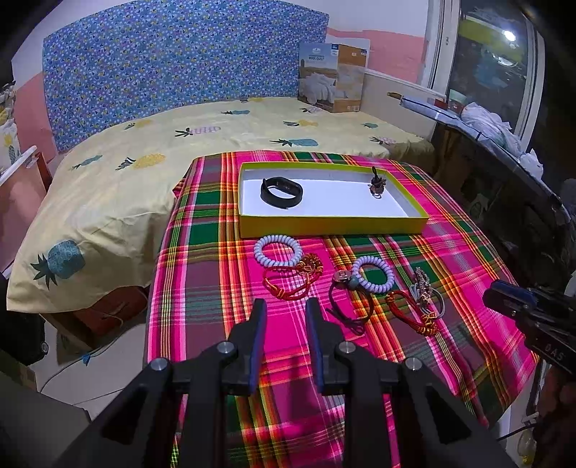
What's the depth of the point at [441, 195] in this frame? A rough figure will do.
Depth: 419 millimetres.

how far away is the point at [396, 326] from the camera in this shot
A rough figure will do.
Close to 196 millimetres.

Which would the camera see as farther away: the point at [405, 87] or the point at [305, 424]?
The point at [405, 87] is the farther one.

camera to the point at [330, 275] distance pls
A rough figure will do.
235 millimetres or so.

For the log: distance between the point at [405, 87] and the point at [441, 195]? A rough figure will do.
Around 1144 millimetres.

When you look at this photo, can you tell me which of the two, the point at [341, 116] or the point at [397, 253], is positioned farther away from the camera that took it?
The point at [341, 116] is the more distant one.

